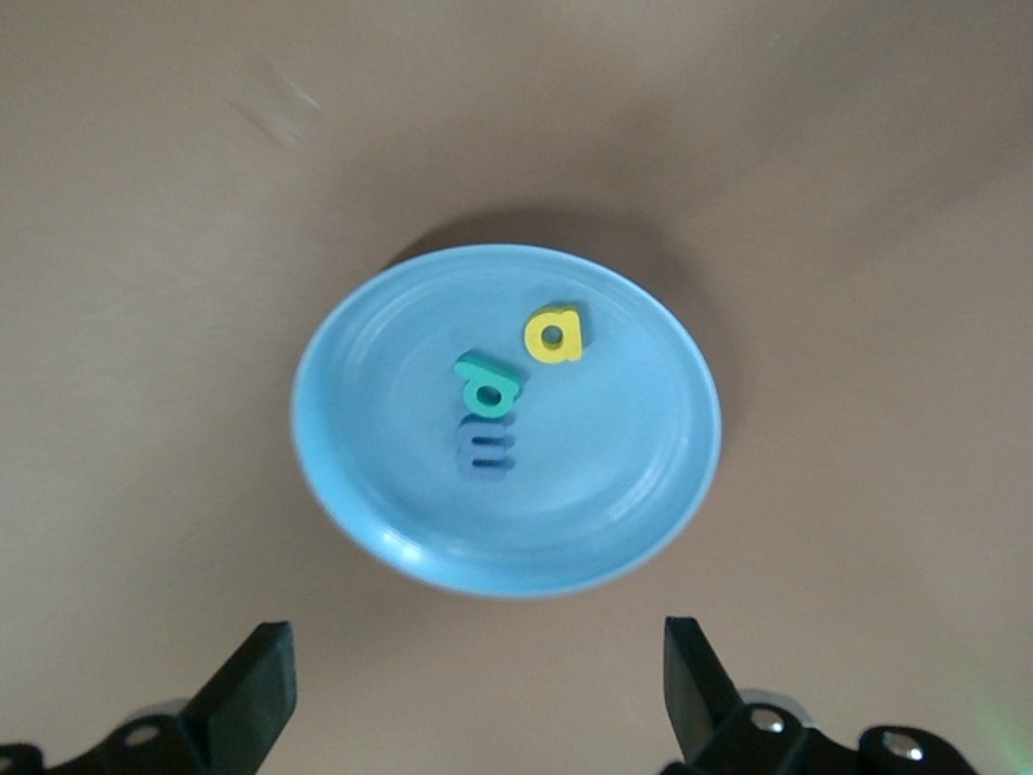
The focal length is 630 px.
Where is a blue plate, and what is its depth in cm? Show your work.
Location: (646, 469)
Endpoints: (292, 420), (720, 420)
Apparent size = 720 − 292 = 428 px
Actual size ≈ 19.5 cm
Depth = focal length × actual size / apparent size = 630 × 19.5 / 428 = 28.7 cm
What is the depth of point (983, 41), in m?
0.224
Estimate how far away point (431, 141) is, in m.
0.249
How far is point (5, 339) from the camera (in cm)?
30.4
